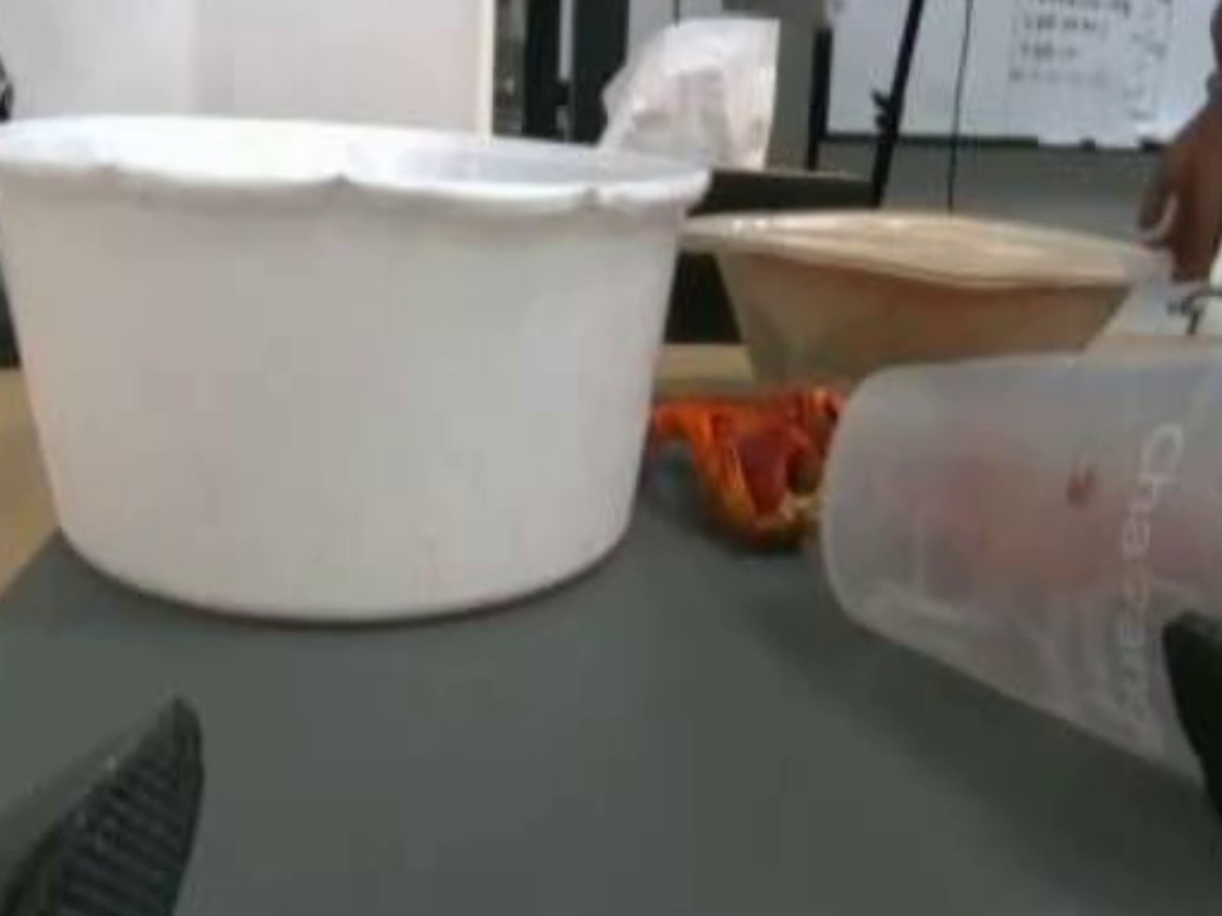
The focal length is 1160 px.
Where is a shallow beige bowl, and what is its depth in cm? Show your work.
Position in the image: (914, 276)
Endpoints: (728, 297), (1127, 297)
Size in pixels = 1127 - 728 = 399 px
Actual size: about 16.6 cm
Distance = focal length * actual size / size in pixels = 1160 * 16.6 / 399 = 48.3 cm
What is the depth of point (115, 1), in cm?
73.2
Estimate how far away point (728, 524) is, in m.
0.393
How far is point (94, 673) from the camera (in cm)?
28.7
